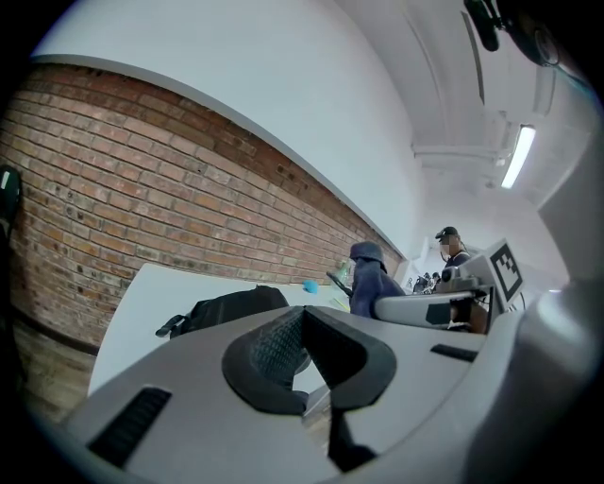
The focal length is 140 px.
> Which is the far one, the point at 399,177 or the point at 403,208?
the point at 403,208
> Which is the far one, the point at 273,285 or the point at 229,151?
the point at 273,285
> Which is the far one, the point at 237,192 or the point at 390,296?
the point at 237,192
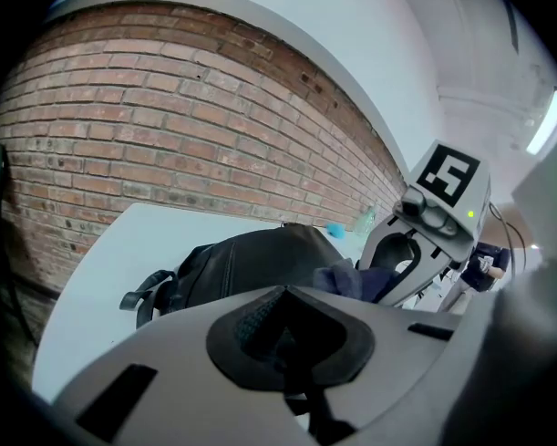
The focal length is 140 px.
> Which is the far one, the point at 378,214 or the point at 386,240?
the point at 378,214
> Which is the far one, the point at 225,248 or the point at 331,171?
the point at 331,171
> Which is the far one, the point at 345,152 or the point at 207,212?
the point at 345,152
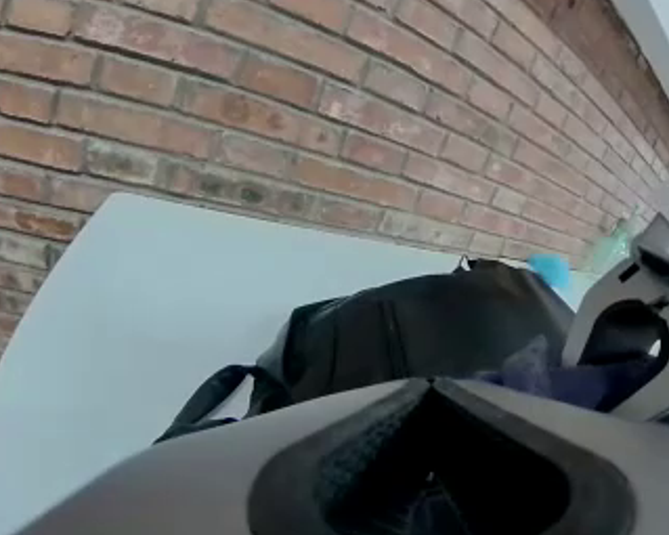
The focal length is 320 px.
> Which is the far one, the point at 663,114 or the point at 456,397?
the point at 663,114
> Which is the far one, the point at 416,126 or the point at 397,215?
the point at 397,215
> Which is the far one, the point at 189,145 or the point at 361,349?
the point at 189,145
